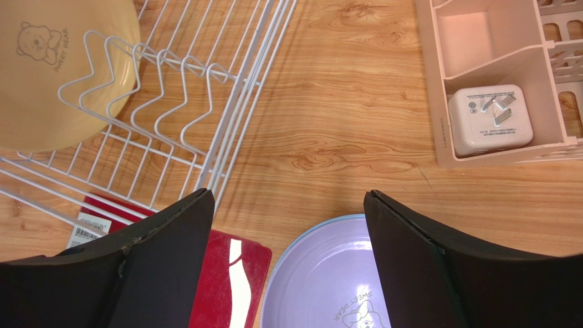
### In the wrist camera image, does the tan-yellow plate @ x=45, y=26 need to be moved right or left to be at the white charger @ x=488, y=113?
right

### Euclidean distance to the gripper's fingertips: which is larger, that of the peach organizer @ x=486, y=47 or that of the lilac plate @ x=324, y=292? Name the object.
peach organizer

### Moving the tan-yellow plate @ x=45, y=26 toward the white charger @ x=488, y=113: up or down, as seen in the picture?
down

